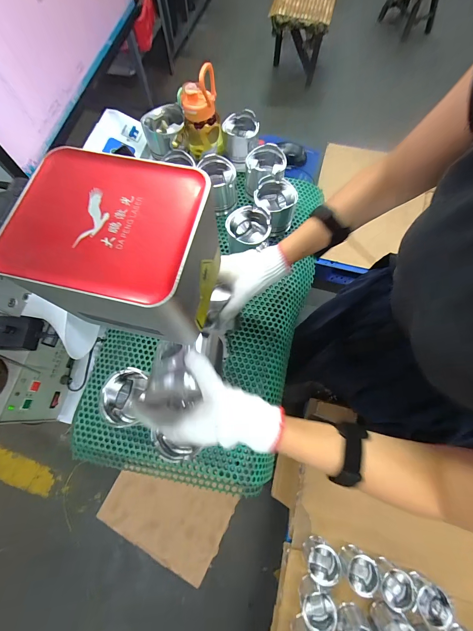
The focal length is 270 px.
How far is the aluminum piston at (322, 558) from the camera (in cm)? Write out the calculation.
Opposite edges: (316, 536), (327, 588)
True size ≈ 15.6 cm
Size in pixels = sqrt((327 - 316)^2 + (588 - 536)^2) = 53 px
Depth = focal length * true size / size in pixels = 270 * 15.6 / 53 = 79.5 cm
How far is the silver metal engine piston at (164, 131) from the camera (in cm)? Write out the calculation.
Opposite edges: (156, 107), (171, 151)
True size ≈ 12.1 cm
Size in pixels = sqrt((171 - 156)^2 + (151 - 107)^2) = 46 px
Depth = focal length * true size / size in pixels = 270 * 12.1 / 46 = 71.0 cm
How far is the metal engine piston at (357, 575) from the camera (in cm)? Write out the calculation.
Opposite edges: (351, 544), (371, 599)
True size ≈ 17.0 cm
Size in pixels = sqrt((371 - 351)^2 + (599 - 544)^2) = 59 px
Depth = focal length * true size / size in pixels = 270 * 17.0 / 59 = 77.8 cm
